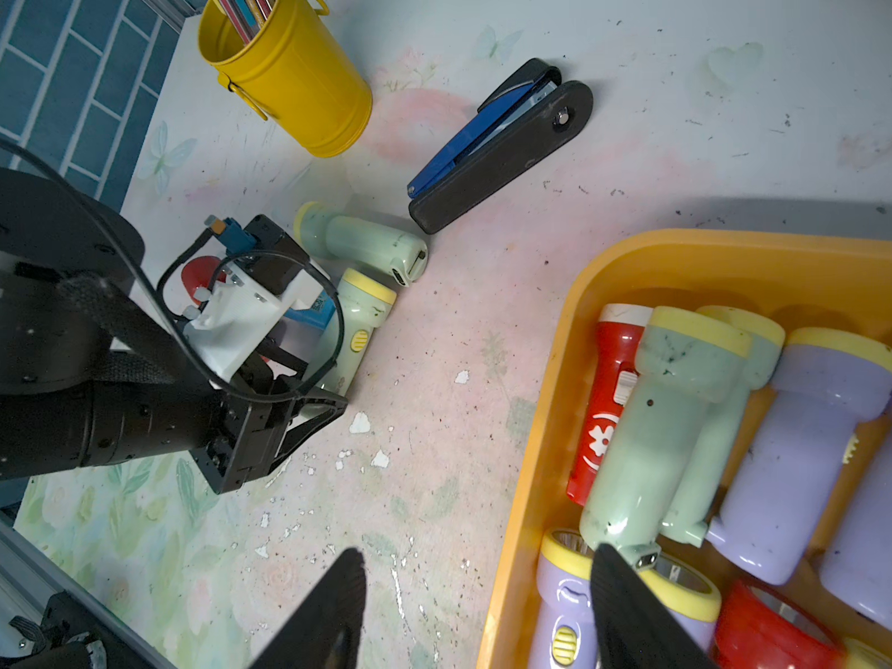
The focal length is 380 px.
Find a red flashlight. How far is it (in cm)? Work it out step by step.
Pixel: (769, 635)
Edge pixels: (717, 624), (822, 624)
Size in pixels = 822 − 717 = 105 px
Actual size ≈ 5.2 cm
Depth = focal length × actual size / size in pixels = 380 × 5.2 / 105 = 18.8 cm
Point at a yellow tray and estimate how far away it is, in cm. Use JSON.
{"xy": [757, 268], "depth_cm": 19.7}
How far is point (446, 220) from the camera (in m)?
0.329
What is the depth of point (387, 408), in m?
0.322
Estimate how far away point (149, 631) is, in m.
0.371
